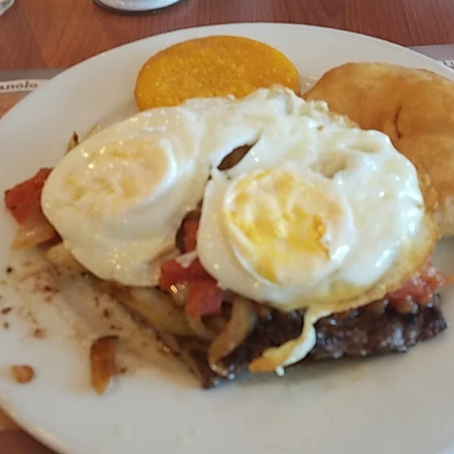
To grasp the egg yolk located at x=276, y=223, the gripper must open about 1.8 inches.
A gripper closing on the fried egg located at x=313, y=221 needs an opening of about 3.5 inches.
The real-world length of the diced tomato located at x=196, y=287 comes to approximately 1.2 inches.
